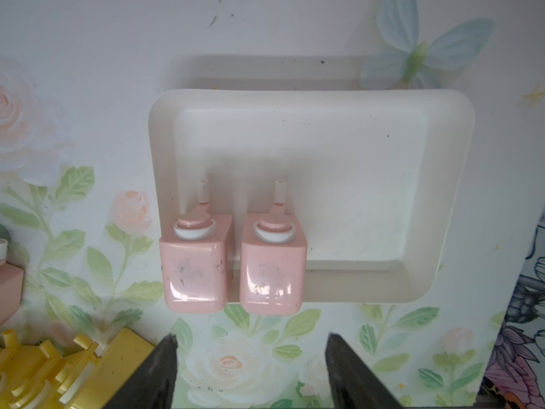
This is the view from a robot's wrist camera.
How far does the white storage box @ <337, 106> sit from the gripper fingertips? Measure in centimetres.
20.8
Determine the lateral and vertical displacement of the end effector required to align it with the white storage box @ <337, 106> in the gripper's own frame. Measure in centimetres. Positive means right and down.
8.0, -7.5
